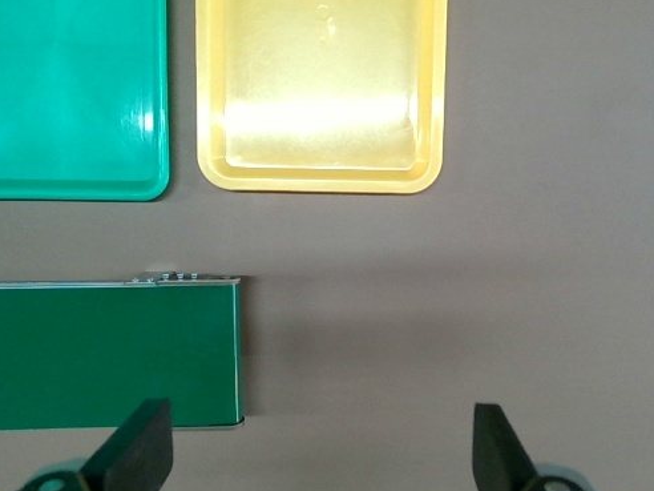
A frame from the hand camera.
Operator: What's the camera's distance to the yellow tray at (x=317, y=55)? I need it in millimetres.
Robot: About 565 millimetres.
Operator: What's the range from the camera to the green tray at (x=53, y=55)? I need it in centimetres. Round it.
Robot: About 57 centimetres.
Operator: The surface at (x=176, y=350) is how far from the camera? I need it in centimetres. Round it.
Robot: About 54 centimetres.
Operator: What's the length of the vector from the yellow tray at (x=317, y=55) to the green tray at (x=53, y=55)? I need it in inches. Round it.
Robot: About 11 inches.
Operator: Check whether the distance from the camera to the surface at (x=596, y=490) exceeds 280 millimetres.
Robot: Yep.
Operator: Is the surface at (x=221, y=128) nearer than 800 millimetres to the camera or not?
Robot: Yep.
